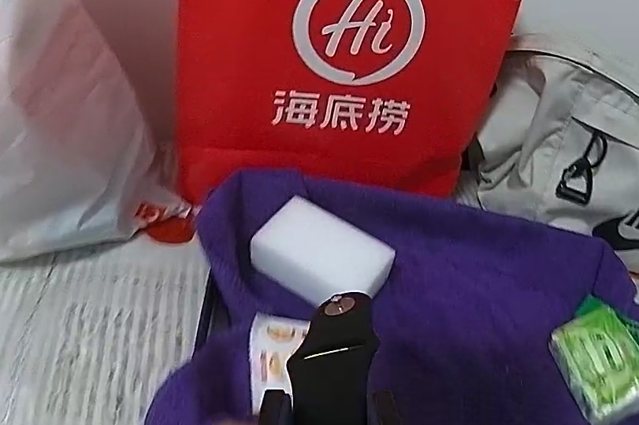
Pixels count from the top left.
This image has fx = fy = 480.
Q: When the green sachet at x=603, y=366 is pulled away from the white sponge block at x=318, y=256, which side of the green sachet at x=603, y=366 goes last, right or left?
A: left
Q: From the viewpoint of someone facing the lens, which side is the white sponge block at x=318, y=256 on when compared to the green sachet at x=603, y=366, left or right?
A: right
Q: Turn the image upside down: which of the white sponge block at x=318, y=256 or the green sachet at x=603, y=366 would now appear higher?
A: the green sachet
